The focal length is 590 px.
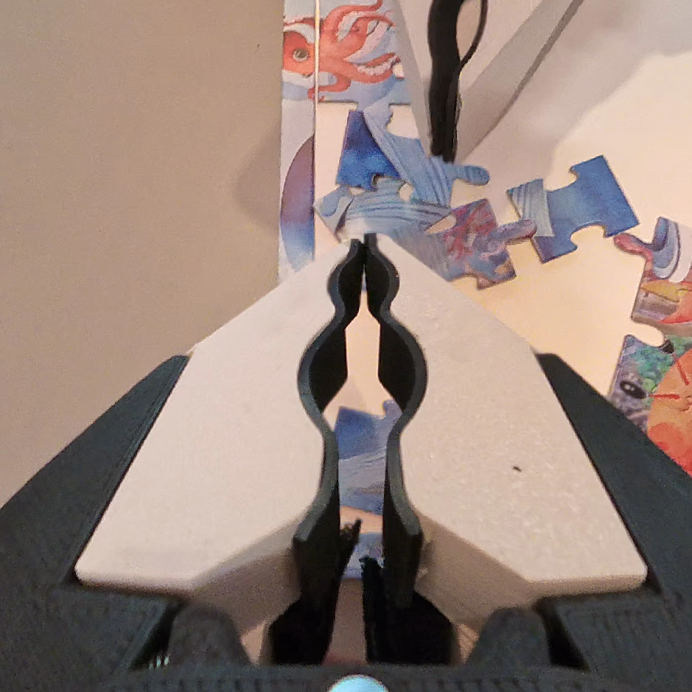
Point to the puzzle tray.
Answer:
(652, 72)

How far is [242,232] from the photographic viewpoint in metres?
0.231

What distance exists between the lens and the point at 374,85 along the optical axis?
0.245 metres

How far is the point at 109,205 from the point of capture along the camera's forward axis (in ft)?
0.754

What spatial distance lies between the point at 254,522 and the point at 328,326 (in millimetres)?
39

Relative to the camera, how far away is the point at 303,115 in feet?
0.791

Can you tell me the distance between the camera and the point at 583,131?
247mm

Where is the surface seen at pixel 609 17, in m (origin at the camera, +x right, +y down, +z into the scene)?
(0.122, -0.153, 0.258)

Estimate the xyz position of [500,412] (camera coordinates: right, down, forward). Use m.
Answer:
(0.022, 0.009, 0.084)

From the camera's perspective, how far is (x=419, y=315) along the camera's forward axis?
10.3 cm

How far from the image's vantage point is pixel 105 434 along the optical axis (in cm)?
8.3

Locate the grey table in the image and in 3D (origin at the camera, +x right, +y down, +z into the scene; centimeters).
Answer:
(40,287), at (-11.3, -2.4, 22.3)

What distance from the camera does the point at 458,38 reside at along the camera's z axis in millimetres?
164
